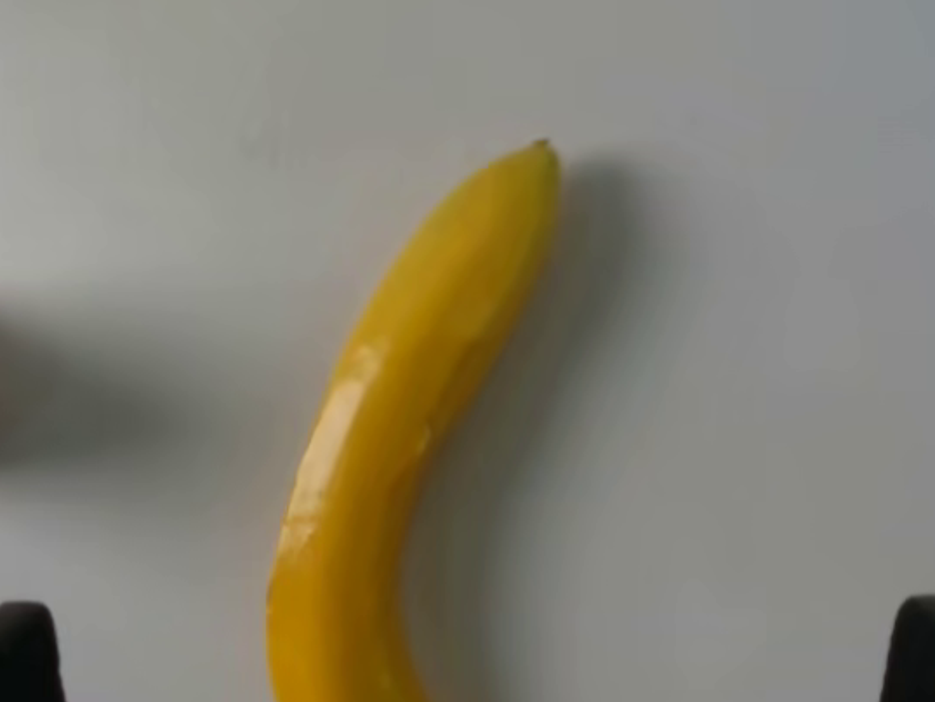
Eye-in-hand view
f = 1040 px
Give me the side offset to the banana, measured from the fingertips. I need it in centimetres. Left by 0.4 cm
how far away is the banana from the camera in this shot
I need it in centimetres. 25.4 cm
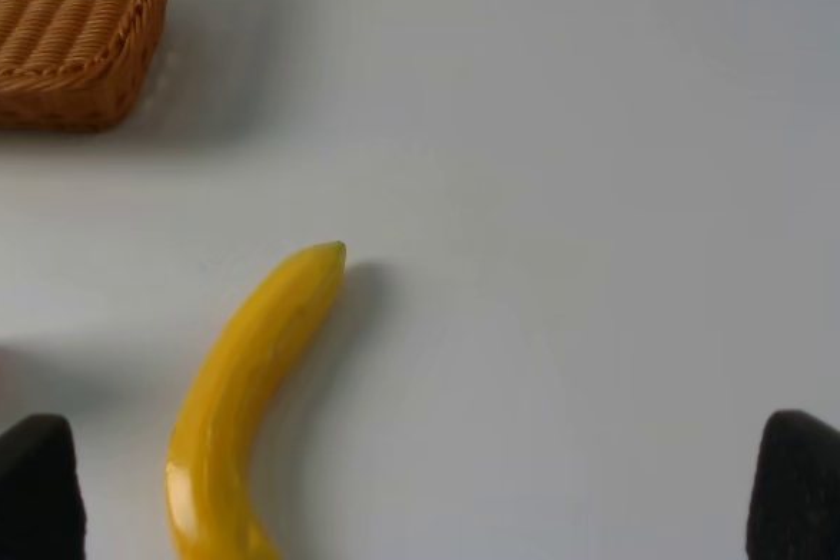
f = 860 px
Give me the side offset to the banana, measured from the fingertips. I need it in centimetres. Left by 5.7 cm
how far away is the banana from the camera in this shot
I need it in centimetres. 39.7 cm
